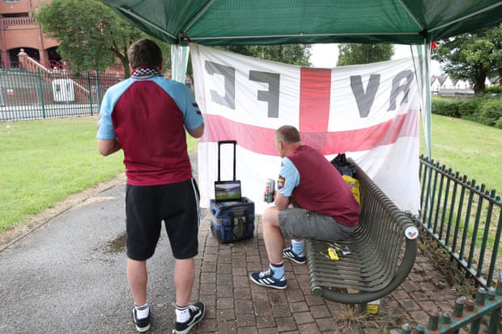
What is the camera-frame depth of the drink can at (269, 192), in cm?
335.5
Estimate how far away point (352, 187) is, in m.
3.643
